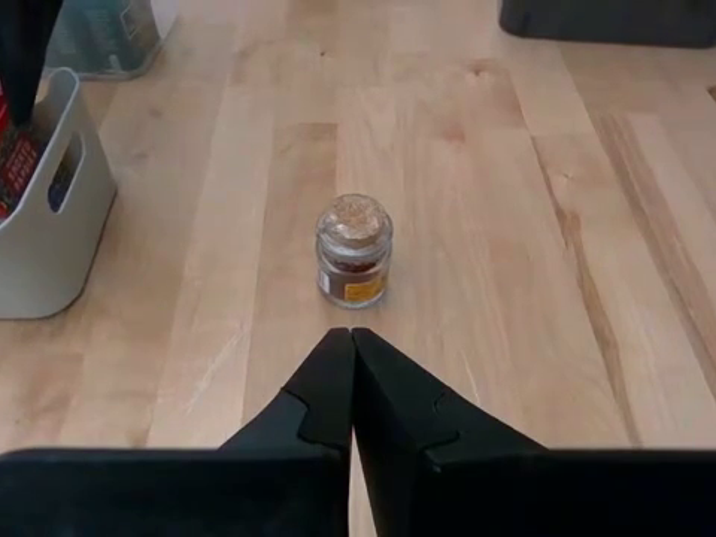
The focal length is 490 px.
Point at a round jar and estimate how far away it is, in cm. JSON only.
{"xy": [355, 230], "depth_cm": 23.5}
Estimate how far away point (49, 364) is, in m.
0.267
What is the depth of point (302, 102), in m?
0.382
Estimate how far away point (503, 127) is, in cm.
35.2
